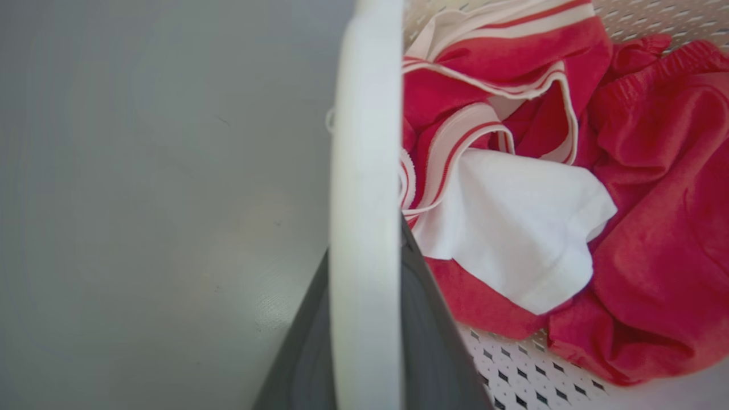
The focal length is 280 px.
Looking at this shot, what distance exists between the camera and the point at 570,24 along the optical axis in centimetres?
10.4

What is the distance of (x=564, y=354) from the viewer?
14.3 cm

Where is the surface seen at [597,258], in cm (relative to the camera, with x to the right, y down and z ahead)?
(11.8, 3.2, 13.6)

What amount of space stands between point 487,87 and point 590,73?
0.174 feet

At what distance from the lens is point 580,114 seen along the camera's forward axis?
0.135 metres

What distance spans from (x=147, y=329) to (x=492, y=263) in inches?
9.17

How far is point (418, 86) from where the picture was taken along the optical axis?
0.401ft

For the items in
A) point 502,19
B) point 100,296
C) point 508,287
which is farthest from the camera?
point 100,296

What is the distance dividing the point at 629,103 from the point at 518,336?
131 mm

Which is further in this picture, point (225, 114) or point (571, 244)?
point (225, 114)

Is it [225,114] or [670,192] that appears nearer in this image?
[670,192]

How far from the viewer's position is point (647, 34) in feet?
0.424

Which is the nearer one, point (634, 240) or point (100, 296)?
point (634, 240)

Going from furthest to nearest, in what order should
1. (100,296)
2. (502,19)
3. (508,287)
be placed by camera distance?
(100,296), (508,287), (502,19)

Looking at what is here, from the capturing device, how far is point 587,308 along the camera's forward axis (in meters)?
0.139

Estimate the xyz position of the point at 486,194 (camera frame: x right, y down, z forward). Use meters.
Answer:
(0.057, 0.000, 0.127)

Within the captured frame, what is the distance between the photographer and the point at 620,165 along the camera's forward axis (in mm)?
129

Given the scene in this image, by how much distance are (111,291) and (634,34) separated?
353mm

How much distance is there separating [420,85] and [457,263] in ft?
0.309

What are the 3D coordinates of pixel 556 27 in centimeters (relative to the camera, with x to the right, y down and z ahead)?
(7.6, -6.6, 10.5)

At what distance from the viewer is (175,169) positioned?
188 mm

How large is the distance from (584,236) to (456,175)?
0.070m

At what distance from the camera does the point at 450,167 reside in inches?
4.74
